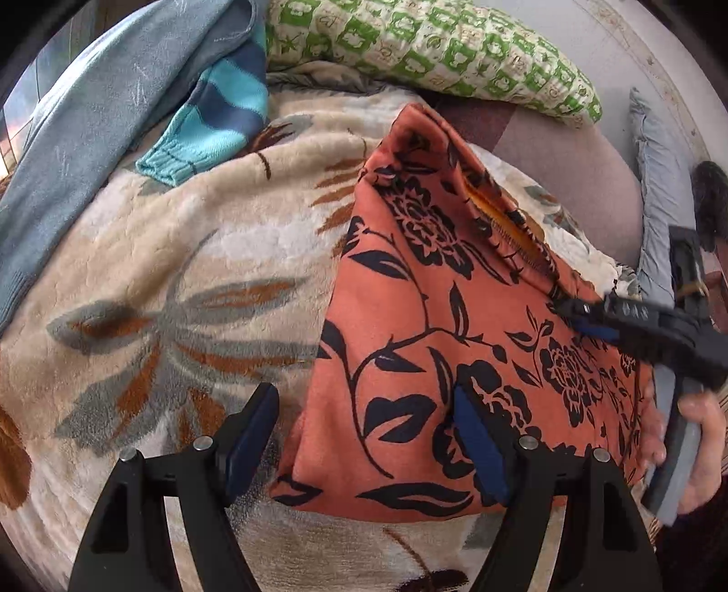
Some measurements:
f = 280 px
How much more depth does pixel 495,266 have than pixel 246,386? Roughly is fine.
That's about 7 cm.
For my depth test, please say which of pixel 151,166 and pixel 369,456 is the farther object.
My answer is pixel 151,166.
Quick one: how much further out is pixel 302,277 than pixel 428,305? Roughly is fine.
3 cm, approximately.
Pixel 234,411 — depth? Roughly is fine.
The camera is 11 cm from pixel 234,411.
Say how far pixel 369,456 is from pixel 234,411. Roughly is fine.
The distance is about 7 cm.
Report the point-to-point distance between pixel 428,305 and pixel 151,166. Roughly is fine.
It's about 22 cm.
